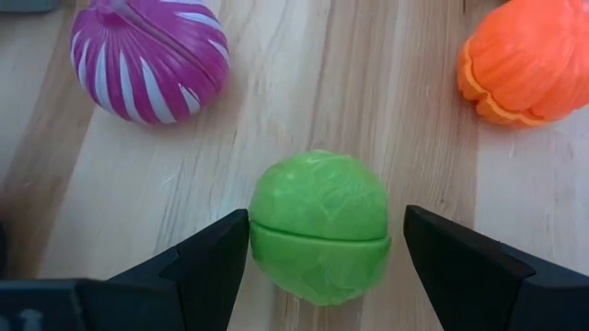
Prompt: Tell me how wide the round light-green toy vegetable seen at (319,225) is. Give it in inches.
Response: 1.7 inches

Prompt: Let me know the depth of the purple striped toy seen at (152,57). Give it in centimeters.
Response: 9.5 centimeters

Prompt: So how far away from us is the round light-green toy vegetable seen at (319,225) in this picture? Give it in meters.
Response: 0.088 meters

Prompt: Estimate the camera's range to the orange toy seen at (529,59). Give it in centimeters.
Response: 10.8 centimeters

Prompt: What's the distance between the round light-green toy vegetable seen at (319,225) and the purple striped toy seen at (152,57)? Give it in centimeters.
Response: 7.5 centimeters

